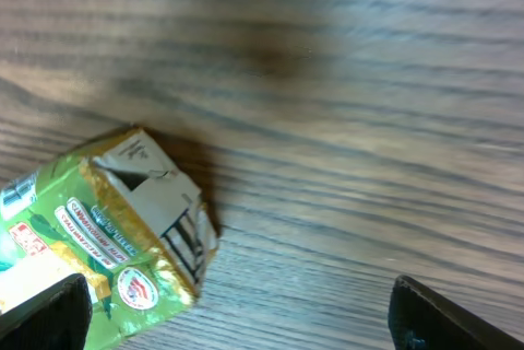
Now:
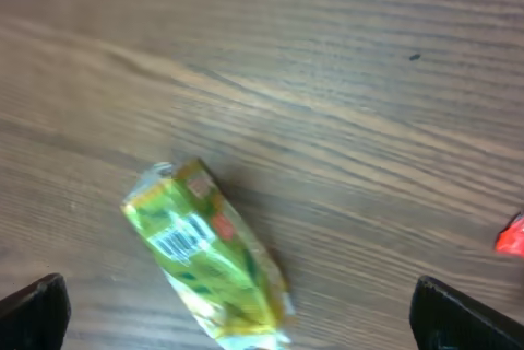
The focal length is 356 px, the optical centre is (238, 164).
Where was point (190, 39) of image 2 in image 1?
[113, 29]
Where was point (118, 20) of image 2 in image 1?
out of view
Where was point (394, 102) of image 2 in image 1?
out of view
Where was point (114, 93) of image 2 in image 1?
[2, 144]
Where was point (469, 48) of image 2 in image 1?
out of view
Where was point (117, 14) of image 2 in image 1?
out of view
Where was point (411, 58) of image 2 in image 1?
out of view
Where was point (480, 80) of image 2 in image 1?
out of view
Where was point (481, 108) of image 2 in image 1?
out of view
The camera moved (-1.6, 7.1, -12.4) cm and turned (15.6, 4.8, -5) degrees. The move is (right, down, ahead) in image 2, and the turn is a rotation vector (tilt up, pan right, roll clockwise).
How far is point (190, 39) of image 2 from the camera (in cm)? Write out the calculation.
Match in image 1: (113, 29)
Lens distortion: small
With the camera's turn undone = (113, 29) rotated by (-15.6, -4.8, 5) degrees = (96, 118)
Disparity in x = 96 − 190 = -94 px
Pixels from centre = 96 − 238 = -142 px
Depth = (focal length × move right − pixels from centre × move ahead) / disparity = (356 × (-1.6) − (-142) × (-12.4)) / (-94) = (-569.6 − 1760.8) / (-94) = -2330.4 / (-94) = 24.8 cm
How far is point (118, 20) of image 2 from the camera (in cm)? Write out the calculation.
Match in image 1: out of view, so can't triangulate
Depth by eye ≈ 25.0 cm
